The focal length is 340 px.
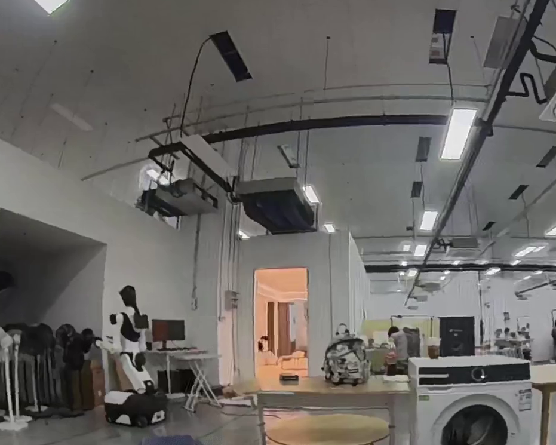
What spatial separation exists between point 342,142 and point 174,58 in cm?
415.0

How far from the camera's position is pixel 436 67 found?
507.6 centimetres

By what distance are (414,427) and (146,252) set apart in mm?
5519

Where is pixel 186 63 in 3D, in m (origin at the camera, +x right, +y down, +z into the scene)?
(-1.676, -2.770, 5.554)

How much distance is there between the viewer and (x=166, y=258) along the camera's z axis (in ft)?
20.963

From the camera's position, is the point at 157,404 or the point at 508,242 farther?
the point at 508,242

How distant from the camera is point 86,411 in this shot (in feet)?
12.401

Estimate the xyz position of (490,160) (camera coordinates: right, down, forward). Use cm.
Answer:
(509.8, -183.5, 739.8)

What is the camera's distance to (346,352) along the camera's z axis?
1.724 meters

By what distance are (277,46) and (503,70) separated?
3.421 meters

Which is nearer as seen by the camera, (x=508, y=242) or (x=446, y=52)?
(x=446, y=52)

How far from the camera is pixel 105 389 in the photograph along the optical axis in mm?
4299

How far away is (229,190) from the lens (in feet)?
21.330

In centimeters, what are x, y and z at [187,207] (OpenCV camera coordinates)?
(-175.4, -34.3, 665.7)

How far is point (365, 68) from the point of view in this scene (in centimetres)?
543.5

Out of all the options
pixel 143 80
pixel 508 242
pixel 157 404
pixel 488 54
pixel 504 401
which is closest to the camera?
pixel 504 401

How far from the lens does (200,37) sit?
501.9 cm

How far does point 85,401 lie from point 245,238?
15.234 ft

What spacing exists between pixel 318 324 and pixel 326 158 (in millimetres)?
4148

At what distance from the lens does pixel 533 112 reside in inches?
212.67

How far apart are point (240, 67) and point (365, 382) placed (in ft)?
18.411

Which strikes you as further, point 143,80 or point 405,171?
point 405,171

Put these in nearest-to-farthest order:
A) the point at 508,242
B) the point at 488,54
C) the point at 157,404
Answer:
1. the point at 157,404
2. the point at 488,54
3. the point at 508,242
